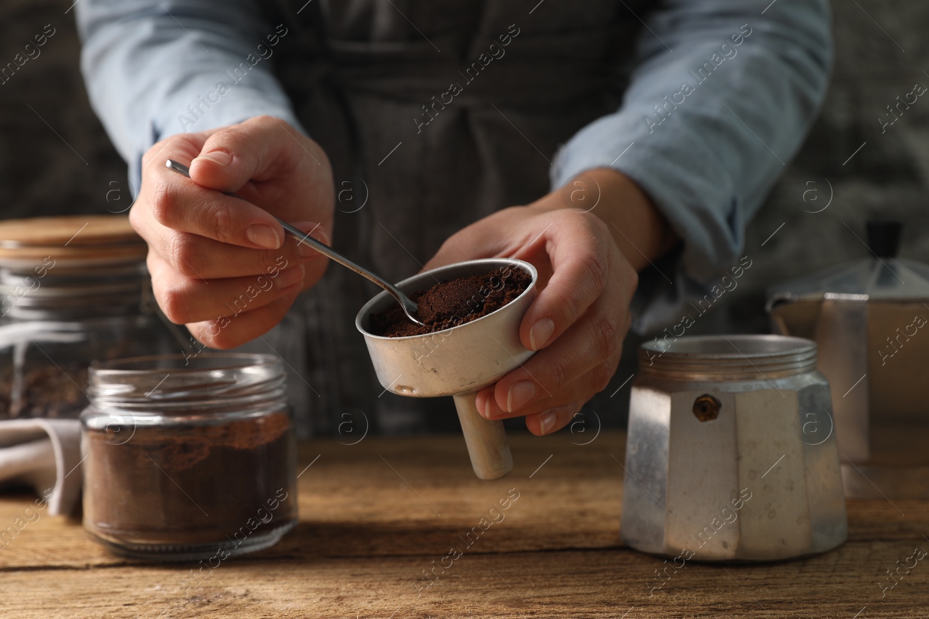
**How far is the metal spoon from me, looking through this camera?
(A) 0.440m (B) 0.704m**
A

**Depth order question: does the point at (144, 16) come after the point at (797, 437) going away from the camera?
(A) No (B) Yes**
B

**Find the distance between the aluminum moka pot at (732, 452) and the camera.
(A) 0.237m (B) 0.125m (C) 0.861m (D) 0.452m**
D

